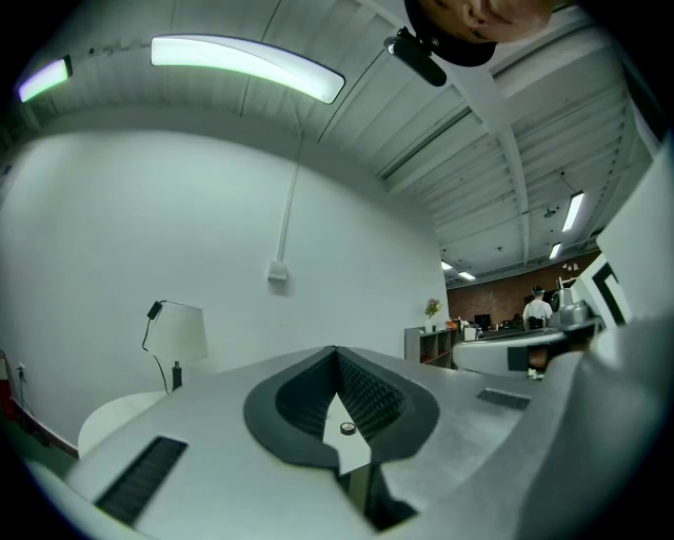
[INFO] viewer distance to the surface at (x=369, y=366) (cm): 7.4
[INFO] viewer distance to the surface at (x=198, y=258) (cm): 60.0
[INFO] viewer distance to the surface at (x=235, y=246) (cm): 70.4
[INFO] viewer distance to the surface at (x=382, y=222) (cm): 136.8
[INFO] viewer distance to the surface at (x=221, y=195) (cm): 70.8
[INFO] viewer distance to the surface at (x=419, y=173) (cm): 137.0
